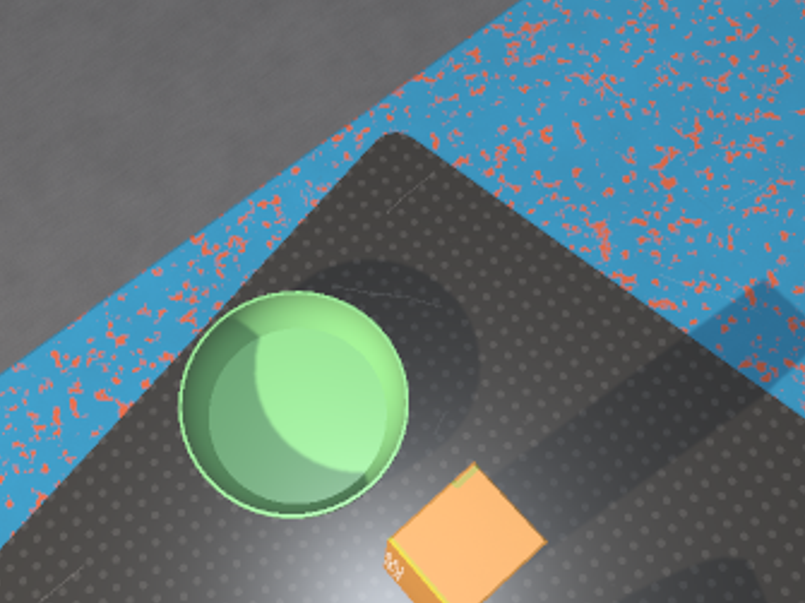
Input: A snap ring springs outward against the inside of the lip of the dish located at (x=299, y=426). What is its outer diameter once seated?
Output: ~94 millimetres
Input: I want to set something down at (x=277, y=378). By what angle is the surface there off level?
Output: ~0°
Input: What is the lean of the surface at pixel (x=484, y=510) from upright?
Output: ~90°
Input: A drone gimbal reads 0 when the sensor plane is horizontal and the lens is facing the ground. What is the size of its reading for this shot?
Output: ~19°
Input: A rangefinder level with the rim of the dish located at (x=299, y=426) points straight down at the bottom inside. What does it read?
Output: ~26 millimetres
